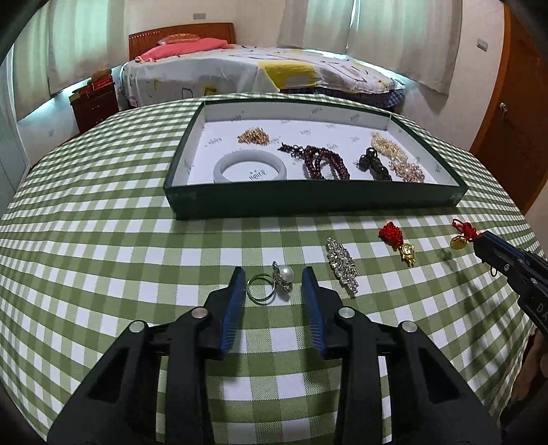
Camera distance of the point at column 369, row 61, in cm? Around 120.0 cm.
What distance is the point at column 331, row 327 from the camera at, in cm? The point at column 331, row 327 sits about 7.3 cm away.
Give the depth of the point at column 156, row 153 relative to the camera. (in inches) It's 8.9 in away.
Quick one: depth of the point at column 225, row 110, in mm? 282 mm.
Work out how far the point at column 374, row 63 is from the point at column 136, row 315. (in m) They're about 1.902 m apart.
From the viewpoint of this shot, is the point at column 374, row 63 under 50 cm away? nope
